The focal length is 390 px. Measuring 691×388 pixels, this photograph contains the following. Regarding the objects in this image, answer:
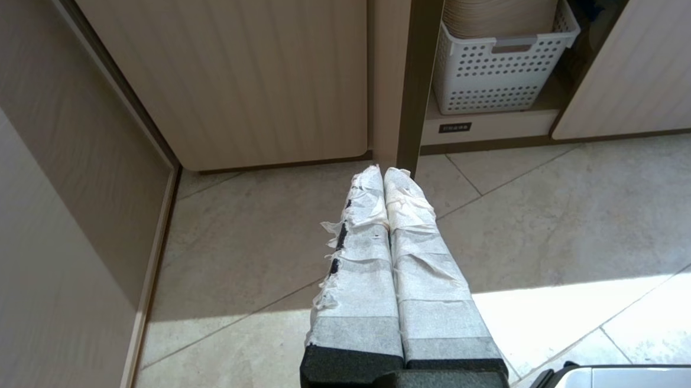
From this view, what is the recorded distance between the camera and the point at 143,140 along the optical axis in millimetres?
800

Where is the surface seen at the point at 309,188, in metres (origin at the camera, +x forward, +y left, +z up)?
(0.909, 0.085, 0.011)

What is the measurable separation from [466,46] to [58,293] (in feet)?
2.601

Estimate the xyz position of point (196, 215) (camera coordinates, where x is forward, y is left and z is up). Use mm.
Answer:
(879, 341, -51)

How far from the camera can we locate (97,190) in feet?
2.081

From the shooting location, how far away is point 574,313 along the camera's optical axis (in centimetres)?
71.0

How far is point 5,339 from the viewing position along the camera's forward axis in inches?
17.32

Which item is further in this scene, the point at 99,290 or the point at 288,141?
the point at 288,141

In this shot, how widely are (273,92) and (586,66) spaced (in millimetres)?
604

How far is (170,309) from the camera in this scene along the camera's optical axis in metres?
0.753

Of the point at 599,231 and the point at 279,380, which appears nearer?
the point at 279,380

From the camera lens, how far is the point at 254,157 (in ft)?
2.948

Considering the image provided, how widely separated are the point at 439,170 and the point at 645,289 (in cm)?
47.5

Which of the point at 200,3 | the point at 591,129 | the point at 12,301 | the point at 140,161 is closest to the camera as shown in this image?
the point at 12,301

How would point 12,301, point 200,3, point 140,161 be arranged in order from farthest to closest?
point 140,161 > point 200,3 > point 12,301

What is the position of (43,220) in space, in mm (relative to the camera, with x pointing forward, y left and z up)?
(514, 405, -36)

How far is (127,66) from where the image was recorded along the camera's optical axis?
679 millimetres

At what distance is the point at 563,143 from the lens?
0.949 metres

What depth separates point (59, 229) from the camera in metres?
0.541

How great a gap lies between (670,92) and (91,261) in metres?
1.142

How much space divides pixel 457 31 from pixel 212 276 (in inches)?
27.57

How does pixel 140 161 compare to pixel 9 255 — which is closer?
pixel 9 255

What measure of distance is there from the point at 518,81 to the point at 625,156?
347 mm
